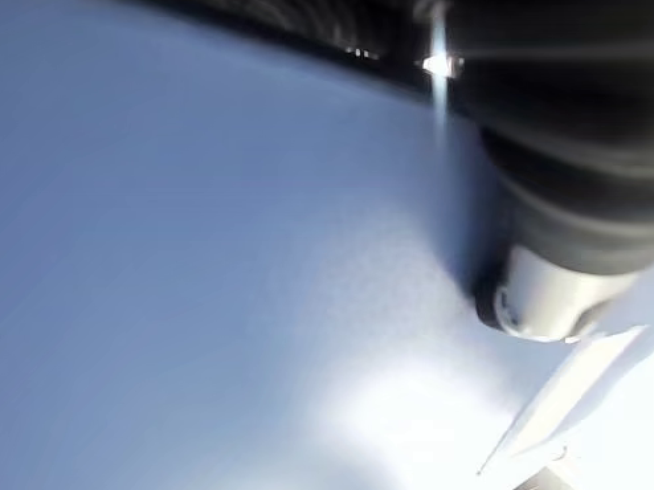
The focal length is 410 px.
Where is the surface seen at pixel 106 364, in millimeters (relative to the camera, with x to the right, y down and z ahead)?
(-39, 21, 74)

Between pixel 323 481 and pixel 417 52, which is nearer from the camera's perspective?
pixel 417 52

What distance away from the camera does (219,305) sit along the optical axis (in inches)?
3.03

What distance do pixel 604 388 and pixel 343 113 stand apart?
18.7cm

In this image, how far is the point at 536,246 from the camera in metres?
0.09

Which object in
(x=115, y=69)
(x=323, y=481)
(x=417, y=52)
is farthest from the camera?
(x=323, y=481)

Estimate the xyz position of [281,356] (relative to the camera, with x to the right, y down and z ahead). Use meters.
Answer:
(-0.010, 0.024, 0.090)

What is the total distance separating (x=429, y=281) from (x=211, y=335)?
0.05 meters

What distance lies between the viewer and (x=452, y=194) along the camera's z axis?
8.6 centimetres

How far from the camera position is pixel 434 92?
0.07 metres

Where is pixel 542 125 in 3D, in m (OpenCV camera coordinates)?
(0.035, -0.019, 0.067)

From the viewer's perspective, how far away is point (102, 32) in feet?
0.17

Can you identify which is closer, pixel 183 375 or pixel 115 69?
pixel 115 69

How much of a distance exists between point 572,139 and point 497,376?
0.305 feet

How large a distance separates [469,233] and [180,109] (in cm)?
6.6

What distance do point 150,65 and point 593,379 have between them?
19.5 centimetres

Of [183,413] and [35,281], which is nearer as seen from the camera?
[35,281]

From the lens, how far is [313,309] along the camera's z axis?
0.09 meters

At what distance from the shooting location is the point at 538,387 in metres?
0.15

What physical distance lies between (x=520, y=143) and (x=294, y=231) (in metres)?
0.04

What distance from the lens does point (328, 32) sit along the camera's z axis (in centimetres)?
7.9

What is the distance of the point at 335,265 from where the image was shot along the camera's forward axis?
8.3 cm

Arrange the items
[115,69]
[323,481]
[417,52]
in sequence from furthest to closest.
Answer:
[323,481] → [417,52] → [115,69]
